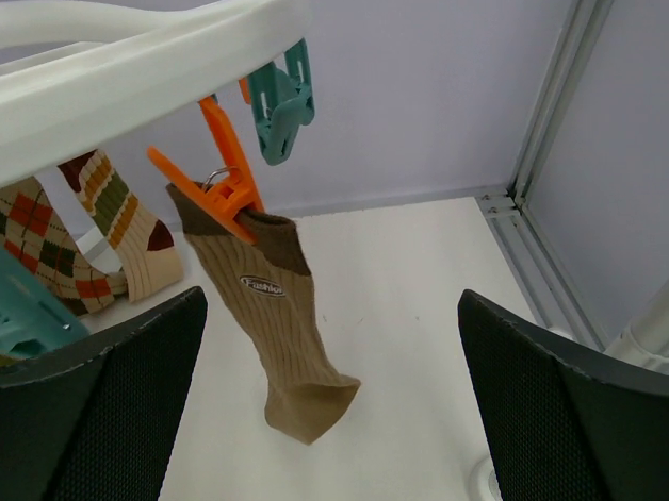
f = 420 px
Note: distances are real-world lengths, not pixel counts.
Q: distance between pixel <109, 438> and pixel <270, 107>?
14.8 cm
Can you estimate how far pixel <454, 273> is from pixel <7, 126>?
51.6 cm
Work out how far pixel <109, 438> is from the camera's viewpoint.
8.9 cm
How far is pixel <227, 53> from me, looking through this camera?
12.4 cm
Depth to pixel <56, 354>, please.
8.8 cm
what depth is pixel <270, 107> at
19.0 cm
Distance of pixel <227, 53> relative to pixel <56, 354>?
9.3 cm
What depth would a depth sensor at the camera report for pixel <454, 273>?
54.9 cm
